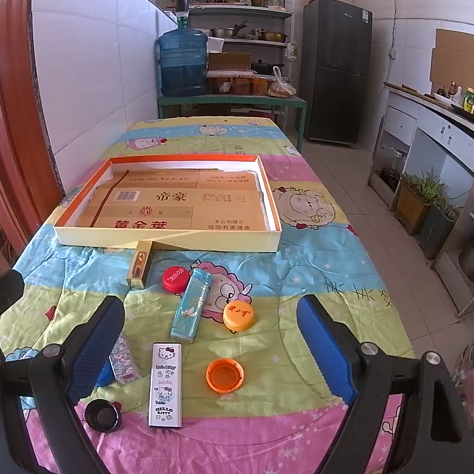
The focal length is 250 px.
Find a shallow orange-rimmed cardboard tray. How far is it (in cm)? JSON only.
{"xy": [222, 212], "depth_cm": 36.3}
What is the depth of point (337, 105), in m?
1.92
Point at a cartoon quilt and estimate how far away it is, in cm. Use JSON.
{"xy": [279, 423], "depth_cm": 15.0}
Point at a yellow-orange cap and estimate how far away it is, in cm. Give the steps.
Position in the image: (238, 315)
Edge pixels: (223, 315), (254, 315)
Size in pixels = 254 - 223 = 31 px
Physical size ≈ 2.9 cm
Depth = focal length × physical size / size in pixels = 250 × 2.9 / 31 = 23.4 cm
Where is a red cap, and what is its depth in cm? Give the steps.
Position in the image: (175, 276)
Edge pixels: (171, 292), (179, 266)
Size in pixels = √((179 - 171)² + (292 - 266)²) = 27 px
Physical size ≈ 3.0 cm
Depth = focal length × physical size / size in pixels = 250 × 3.0 / 27 = 27.8 cm
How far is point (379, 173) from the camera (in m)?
1.44
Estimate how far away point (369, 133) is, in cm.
201.3
